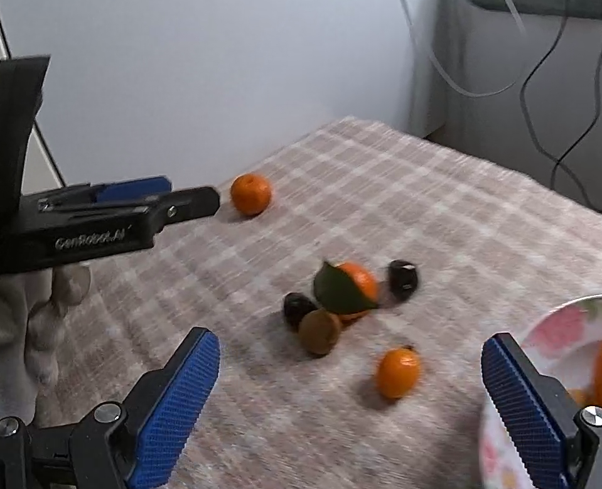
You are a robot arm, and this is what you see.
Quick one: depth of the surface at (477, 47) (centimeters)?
53.7cm
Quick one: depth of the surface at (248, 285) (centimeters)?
29.2cm
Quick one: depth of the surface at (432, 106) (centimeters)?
64.0cm
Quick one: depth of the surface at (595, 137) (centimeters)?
43.7cm
